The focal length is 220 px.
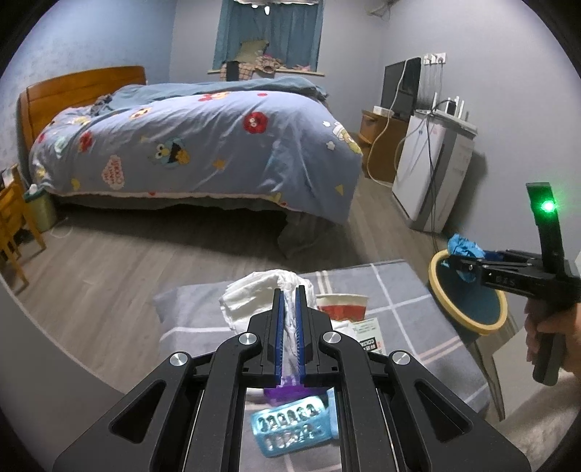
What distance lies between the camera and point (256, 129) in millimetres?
632

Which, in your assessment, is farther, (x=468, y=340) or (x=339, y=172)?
(x=339, y=172)

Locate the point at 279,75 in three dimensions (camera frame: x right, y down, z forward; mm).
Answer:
(-162, -2268, 2486)

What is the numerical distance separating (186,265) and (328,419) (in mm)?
682

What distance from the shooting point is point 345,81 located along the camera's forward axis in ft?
8.022

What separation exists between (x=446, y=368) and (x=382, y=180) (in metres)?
1.543

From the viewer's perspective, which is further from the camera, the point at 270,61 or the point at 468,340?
the point at 270,61

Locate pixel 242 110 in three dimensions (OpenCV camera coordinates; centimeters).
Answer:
(-15.6, -41.3, 62.1)

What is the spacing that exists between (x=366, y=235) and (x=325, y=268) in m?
0.318

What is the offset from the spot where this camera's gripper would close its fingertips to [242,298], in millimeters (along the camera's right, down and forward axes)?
(-35, 8, 23)

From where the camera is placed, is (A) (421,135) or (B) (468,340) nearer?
(B) (468,340)

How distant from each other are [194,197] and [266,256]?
1.157 feet

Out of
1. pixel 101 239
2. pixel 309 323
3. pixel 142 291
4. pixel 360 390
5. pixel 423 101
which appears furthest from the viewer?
pixel 423 101

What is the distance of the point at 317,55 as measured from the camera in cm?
225.5

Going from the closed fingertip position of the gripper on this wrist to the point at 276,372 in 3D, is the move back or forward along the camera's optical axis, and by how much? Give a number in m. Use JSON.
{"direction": "back", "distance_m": 0.064}

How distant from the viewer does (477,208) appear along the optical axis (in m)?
0.824

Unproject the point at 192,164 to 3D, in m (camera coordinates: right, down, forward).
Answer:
(-0.340, -0.259, 0.689)

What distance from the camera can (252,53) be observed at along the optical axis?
247.5cm

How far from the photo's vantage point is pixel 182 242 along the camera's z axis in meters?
0.830

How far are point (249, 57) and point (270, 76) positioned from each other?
20.47 inches

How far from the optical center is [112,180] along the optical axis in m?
0.724

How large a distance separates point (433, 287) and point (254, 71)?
3.217m

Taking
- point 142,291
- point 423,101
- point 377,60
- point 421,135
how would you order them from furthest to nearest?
point 377,60
point 423,101
point 421,135
point 142,291

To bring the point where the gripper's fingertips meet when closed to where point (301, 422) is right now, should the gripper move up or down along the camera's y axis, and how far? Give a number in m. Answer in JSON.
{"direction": "down", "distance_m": 0.199}

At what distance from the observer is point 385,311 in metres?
0.385

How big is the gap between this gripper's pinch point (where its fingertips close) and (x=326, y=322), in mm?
43

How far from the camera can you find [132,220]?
0.902 meters
